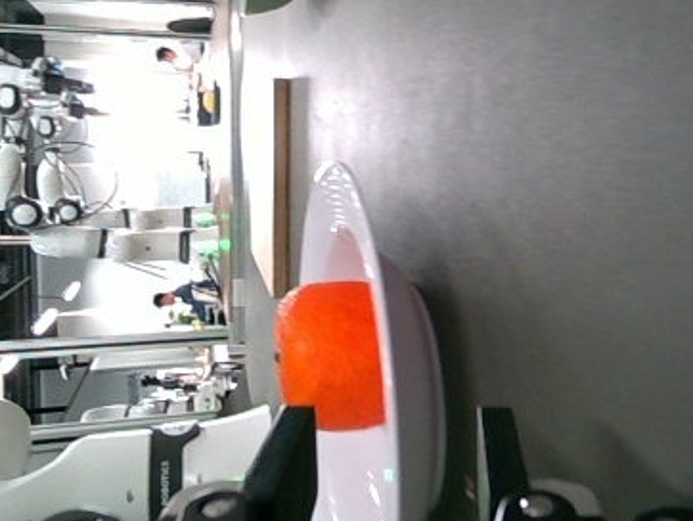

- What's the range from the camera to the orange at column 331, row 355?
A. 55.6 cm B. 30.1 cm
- B
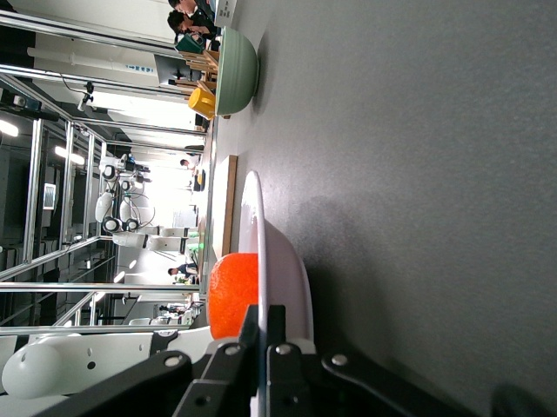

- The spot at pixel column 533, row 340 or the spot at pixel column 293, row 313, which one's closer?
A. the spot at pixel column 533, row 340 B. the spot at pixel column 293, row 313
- A
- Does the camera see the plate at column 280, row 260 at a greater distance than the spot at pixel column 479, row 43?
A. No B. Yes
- B
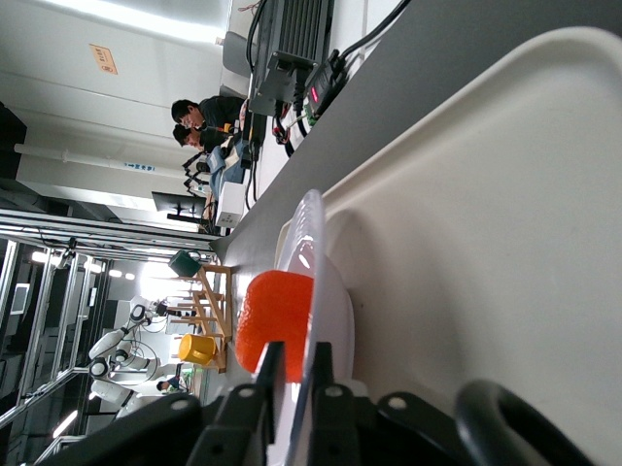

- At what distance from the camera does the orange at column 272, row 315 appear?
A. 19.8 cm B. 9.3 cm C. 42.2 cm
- A
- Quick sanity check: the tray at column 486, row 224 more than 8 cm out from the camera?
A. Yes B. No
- A
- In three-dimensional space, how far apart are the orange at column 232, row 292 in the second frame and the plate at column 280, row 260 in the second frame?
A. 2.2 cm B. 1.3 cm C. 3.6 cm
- C
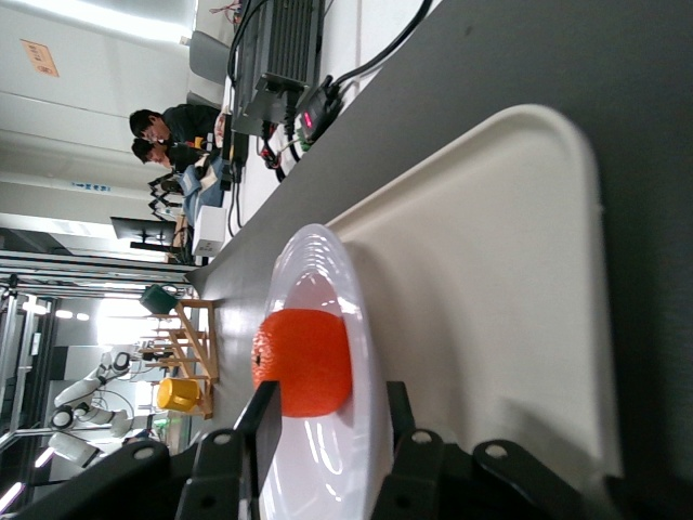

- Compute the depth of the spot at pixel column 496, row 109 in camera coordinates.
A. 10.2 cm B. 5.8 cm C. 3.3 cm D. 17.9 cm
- D
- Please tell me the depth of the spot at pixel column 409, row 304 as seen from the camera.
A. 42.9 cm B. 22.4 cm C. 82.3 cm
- B
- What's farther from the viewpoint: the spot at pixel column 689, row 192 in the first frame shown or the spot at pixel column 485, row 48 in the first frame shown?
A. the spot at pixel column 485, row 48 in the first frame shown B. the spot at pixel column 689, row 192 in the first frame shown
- A
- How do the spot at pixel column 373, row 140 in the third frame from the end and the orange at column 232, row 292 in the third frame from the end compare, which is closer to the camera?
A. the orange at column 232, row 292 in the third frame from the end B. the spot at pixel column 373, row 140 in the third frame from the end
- B
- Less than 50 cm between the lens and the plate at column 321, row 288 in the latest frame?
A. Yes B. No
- A
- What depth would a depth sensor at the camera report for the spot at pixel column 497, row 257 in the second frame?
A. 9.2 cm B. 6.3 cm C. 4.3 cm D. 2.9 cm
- A
